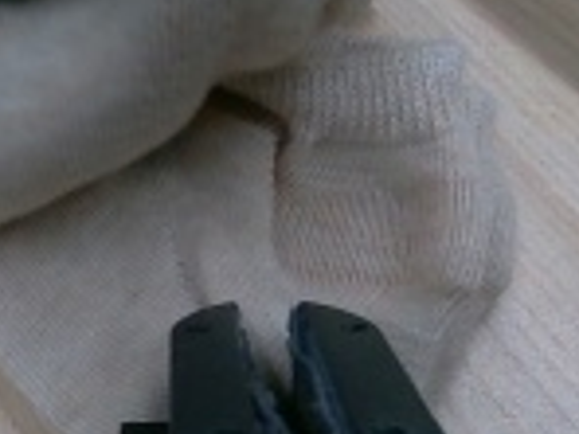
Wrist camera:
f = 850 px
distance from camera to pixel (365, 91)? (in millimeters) Estimated at 114 mm.
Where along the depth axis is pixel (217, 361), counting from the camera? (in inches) The depth is 3.1 in.
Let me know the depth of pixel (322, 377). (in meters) About 0.077 m from the camera.
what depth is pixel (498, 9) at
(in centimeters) Its depth is about 15.3 cm.
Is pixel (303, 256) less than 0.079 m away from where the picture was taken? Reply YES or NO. NO
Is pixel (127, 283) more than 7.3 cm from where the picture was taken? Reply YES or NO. YES
